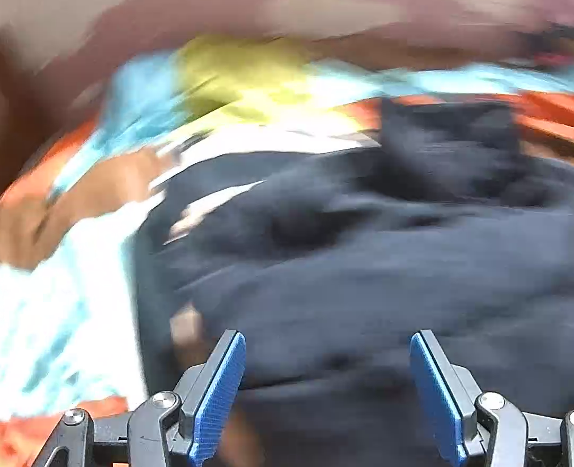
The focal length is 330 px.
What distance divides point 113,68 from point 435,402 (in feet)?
2.796

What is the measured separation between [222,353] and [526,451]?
0.097 metres

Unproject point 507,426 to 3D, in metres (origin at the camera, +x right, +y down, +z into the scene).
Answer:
(0.053, 0.048, 0.055)

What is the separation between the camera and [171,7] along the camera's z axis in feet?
1.764

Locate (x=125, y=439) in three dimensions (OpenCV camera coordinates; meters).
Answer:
(-0.045, 0.053, 0.065)

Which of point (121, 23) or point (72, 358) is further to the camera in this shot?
point (121, 23)

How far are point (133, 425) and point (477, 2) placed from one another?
79.5cm

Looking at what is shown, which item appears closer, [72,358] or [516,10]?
[72,358]

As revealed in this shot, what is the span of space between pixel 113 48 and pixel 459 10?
771 mm

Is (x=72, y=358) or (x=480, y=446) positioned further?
(x=72, y=358)

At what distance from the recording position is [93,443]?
6.1 cm

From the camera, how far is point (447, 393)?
0.245 ft

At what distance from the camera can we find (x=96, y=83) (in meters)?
0.650

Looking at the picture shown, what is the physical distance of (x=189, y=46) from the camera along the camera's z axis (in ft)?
1.957

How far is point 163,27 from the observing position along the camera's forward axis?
0.569m

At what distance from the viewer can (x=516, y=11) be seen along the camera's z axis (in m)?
0.450

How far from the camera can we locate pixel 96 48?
23.13 inches

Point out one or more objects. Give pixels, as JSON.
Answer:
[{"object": "dark navy padded jacket", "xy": [429, 266]}, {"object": "bright patterned cover", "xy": [58, 308]}]
